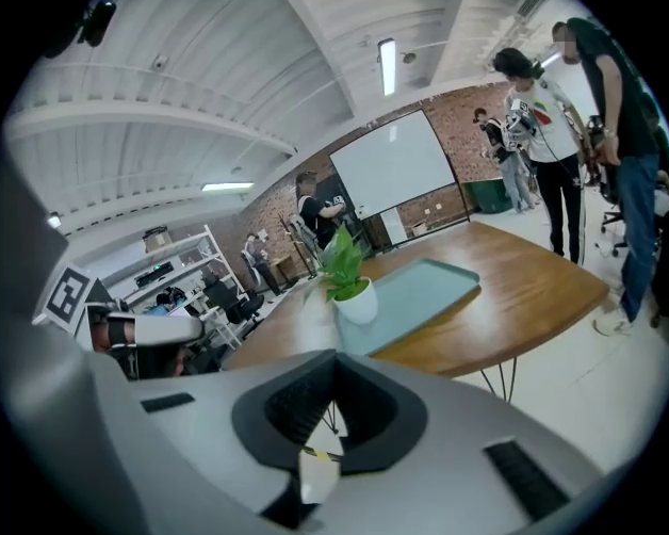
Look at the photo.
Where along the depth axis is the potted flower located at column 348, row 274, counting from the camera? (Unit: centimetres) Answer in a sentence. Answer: The potted flower located at column 348, row 274 sits about 34 cm away.
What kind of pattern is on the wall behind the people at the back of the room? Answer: The wall has a reddish-brown brick pattern.
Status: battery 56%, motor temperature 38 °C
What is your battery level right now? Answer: My battery level is 56%.
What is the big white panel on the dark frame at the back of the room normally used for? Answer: Writing or displaying information
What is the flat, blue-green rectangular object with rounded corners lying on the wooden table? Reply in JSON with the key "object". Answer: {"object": "tray"}
